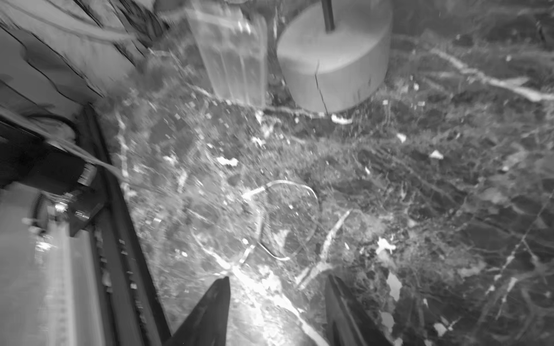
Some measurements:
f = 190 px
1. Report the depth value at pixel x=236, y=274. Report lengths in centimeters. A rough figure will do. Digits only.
17
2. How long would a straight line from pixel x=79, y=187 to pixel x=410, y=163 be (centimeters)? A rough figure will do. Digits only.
46
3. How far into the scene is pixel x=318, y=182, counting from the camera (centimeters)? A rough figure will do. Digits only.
18
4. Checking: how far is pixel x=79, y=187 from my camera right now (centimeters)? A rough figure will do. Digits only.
32
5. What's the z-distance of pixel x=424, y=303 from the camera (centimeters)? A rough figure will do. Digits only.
12
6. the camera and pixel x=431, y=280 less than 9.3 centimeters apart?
no
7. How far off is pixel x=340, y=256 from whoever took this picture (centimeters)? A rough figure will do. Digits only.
15
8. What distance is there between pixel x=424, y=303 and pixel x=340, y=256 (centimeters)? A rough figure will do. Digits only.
5
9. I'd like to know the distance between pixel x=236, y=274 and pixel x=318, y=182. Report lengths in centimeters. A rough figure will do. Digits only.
11
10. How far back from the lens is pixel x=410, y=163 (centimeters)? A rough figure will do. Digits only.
16
